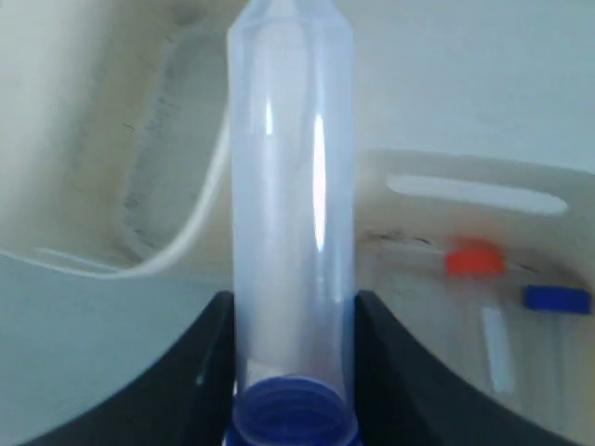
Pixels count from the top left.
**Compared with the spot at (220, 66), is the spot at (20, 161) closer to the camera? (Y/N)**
Y

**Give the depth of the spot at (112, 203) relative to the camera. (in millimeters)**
390 mm

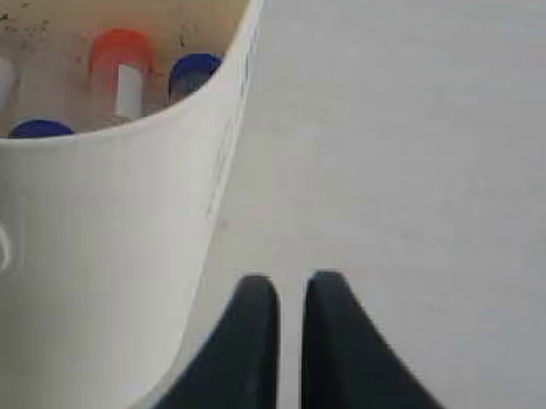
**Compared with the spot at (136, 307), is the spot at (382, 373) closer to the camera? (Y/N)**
Y

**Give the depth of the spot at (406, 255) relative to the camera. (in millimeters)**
367 mm

